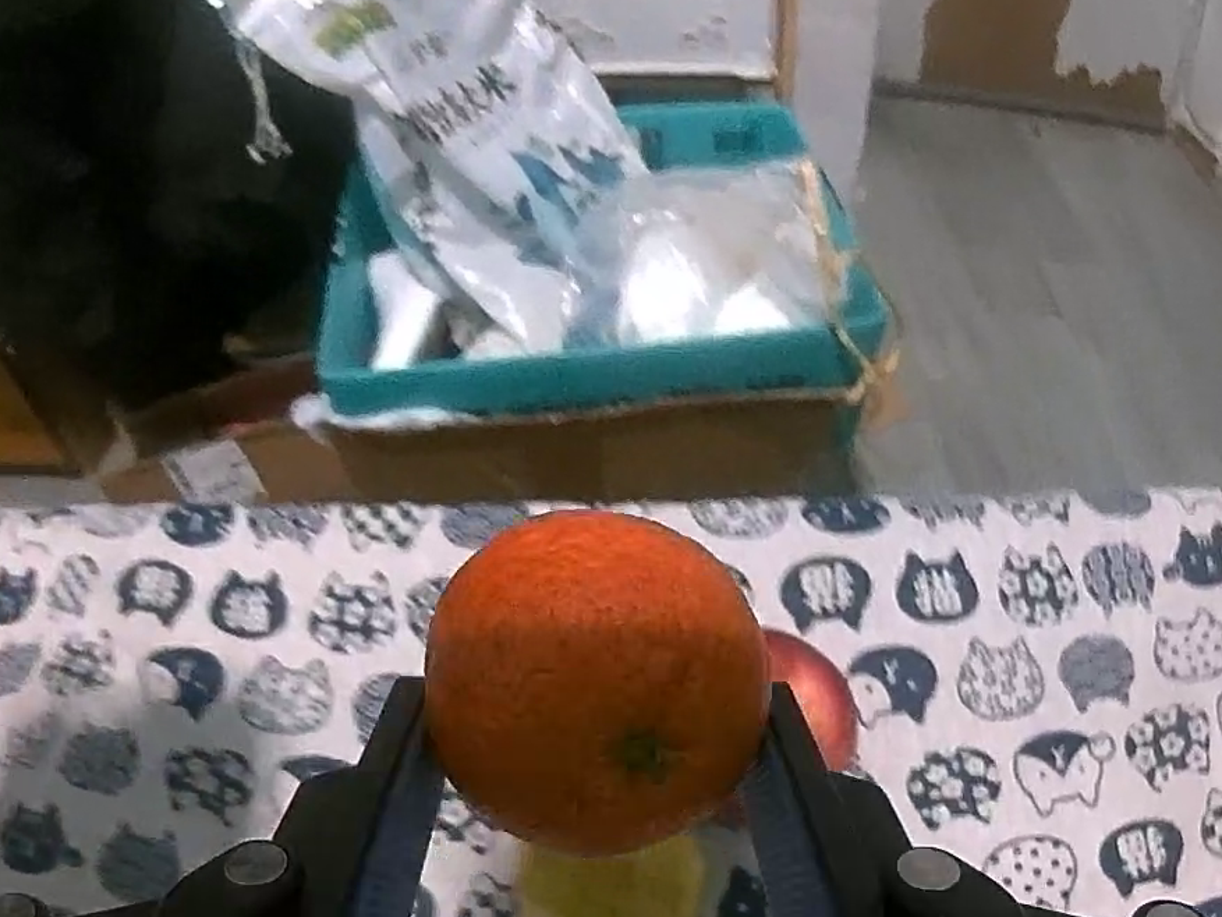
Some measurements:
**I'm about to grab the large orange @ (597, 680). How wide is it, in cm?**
Approximately 4 cm.

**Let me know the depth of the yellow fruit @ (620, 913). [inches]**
Maybe 10 in.

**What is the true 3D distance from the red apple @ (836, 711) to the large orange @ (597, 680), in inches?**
Best guess: 9 in.

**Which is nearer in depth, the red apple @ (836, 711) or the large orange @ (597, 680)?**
The large orange is nearer.

